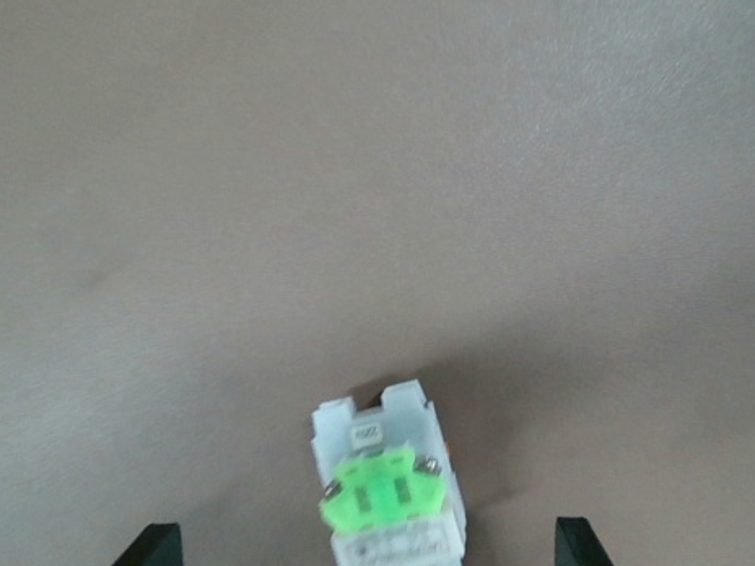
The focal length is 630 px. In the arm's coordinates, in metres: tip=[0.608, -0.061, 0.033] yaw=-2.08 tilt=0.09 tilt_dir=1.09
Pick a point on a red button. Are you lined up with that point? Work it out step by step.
Red button: at (394, 526)
Where the gripper would land: (381, 511)
Error right in the picture ~ 0.003 m
Error up in the picture ~ -0.004 m
Picture right, in the arm's axes = (cos(yaw), sin(yaw)) = (cos(-2.08), sin(-2.08)) = (-0.487, -0.873)
Picture up, in the arm's axes = (-sin(yaw), cos(yaw)) = (0.873, -0.487)
Move = error right * picture right + error up * picture up = 0.003 * (-0.487, -0.873) + (-0.004) * (0.873, -0.487) = (-0.005, -0.001) m
Target = tip + move = (0.608, -0.061) + (-0.005, -0.001) = (0.603, -0.062) m
Length of the move = sqrt((-0.005)**2 + (-0.001)**2) = 0.005 m
Lined up (within 0.02 m)? 0.005 < 0.02, so yes
